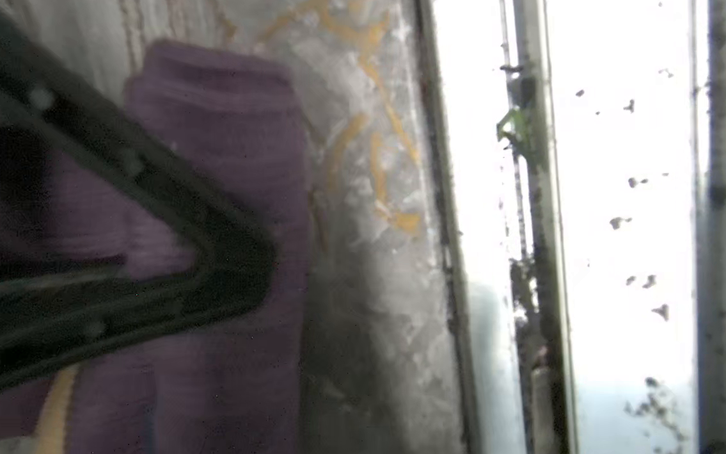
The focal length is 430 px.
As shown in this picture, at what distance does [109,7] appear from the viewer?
9.5cm

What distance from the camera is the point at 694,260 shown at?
0.296 ft

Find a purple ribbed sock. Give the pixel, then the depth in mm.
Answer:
[236,396], 81 mm

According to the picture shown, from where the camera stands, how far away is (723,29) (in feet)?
0.273

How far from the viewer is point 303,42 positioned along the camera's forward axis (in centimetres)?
9.2

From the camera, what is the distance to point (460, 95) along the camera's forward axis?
0.296 ft

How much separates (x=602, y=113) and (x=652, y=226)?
0.021 m

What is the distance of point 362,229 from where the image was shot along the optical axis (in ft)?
0.322

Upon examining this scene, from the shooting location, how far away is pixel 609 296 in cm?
9.3

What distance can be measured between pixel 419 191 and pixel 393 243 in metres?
0.012

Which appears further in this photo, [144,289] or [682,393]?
[682,393]

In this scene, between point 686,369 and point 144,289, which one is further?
point 686,369

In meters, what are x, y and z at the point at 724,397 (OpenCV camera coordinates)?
(0.065, 0.030, 0.094)

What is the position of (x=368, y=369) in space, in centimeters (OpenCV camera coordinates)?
(0.1, 3.2, 10.5)

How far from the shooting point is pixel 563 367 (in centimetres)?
9.7

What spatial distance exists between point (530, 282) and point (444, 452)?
43mm
